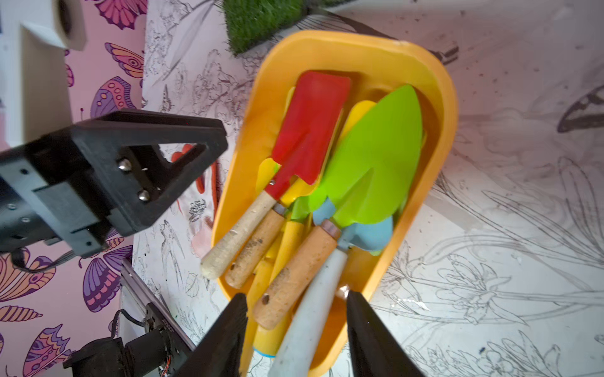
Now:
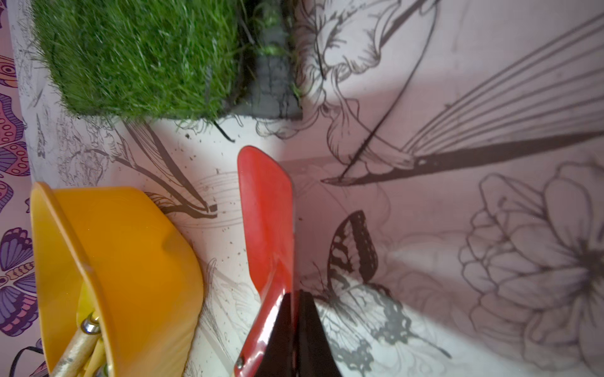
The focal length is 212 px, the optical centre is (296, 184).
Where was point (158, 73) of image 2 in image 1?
out of view
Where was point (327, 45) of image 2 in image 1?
out of view
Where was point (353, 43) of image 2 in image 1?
out of view
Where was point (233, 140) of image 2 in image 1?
out of view
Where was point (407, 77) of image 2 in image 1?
out of view
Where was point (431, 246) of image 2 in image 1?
out of view
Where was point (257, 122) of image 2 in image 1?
out of view
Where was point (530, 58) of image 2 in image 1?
out of view
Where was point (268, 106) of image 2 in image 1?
out of view
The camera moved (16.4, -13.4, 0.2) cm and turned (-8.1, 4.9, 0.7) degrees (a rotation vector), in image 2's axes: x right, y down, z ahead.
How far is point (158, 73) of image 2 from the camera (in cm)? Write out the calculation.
In image 1: out of view, so can't triangulate
Estimated depth: about 13.2 cm
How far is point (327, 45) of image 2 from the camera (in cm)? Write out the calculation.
In image 1: out of view, so can't triangulate
Estimated depth: about 9.7 cm
